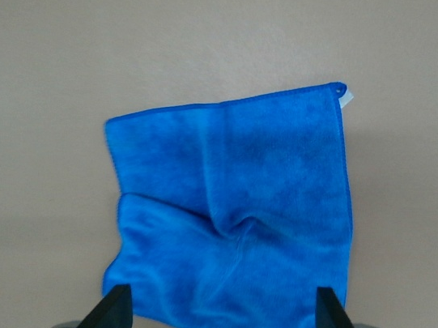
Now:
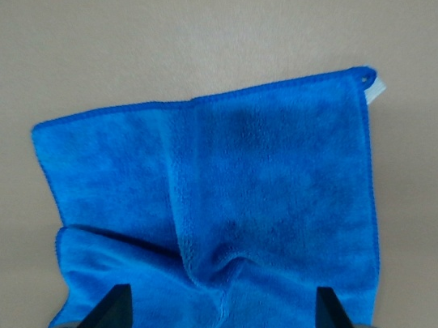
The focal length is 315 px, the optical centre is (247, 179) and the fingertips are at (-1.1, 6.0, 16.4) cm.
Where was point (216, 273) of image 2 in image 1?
[234, 226]
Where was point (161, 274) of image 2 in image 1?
[192, 230]
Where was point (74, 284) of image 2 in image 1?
[127, 238]
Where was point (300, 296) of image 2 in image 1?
[294, 250]
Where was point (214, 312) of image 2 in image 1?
[231, 258]
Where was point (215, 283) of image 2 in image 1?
[233, 234]
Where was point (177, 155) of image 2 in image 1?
[209, 141]
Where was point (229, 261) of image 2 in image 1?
[243, 219]
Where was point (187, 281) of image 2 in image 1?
[212, 233]
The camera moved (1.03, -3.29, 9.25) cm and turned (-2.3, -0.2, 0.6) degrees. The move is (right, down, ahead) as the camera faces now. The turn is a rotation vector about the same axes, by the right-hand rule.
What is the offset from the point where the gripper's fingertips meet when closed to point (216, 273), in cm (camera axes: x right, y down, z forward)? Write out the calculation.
In image 1: (234, 226)
Lens distortion: small
Corrected for the turn = (234, 226) rotated by (2.3, 0.2, -0.6) degrees = (236, 213)
Shift in y = 213 - 273 = -60 px
Pixels from centre = 213 - 179 = 34 px
Depth = (focal length * move down - pixels from centre * move ahead) / shift = (315 * (-3.29) - 34 * 9.25) / (-60) = (-1036.35 - 314.5) / (-60) = -1350.85 / (-60) = 22.5 cm
Right of the camera = (x - centre x) * depth / focal length = (216 - 247) * 22.5 / 315 = -2.2 cm
Down from the camera = (y - centre y) * depth / focal length = (273 - 179) * 22.5 / 315 = 6.7 cm
Offset = (right, down, depth) - fingertips = (-2.2, 6.7, 22.5) - (-1.1, 6.0, 16.4) = (-1.1, 0.7, 6.1) cm
Between the fingers? no
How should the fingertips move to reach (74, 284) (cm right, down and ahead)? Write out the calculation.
In image 1: (127, 238)
Lens distortion: small
Corrected for the turn = (127, 238) rotated by (2.3, 0.2, -0.6) degrees = (130, 226)
Shift in y = 226 - 284 = -58 px
Pixels from centre = 226 - 179 = 47 px
Depth = (focal length * move down - pixels from centre * move ahead) / shift = (315 * (-3.29) - 47 * 9.25) / (-58) = (-1036.35 - 434.75) / (-58) = -1471.1 / (-58) = 25.4 cm
Right of the camera: about -14.1 cm
Down from the camera: about 8.6 cm
Offset = (right, down, depth) - fingertips = (-14.1, 8.6, 25.4) - (-1.1, 6.0, 16.4) = (-13.0, 2.6, 9.0) cm
Between the fingers? no
